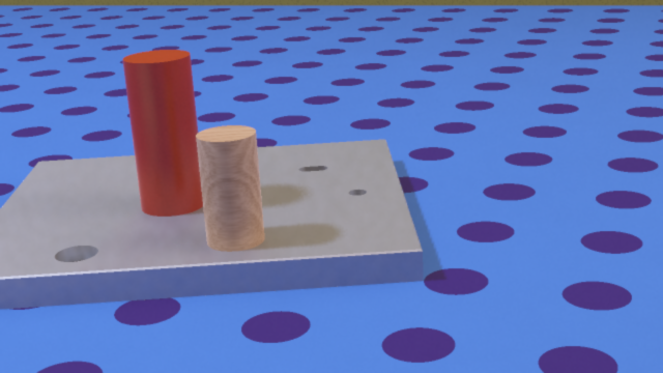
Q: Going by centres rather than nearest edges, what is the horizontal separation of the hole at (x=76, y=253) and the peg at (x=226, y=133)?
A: 0.05 m.
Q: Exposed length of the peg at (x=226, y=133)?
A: 0.03 m.
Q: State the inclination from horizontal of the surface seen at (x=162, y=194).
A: 90°.
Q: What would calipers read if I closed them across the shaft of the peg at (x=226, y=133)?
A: 0.02 m.
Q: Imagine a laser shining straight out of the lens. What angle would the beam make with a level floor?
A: 19°.
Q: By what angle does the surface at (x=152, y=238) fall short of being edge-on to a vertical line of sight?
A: 90°.
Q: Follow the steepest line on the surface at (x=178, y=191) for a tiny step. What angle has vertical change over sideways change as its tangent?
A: 90°.
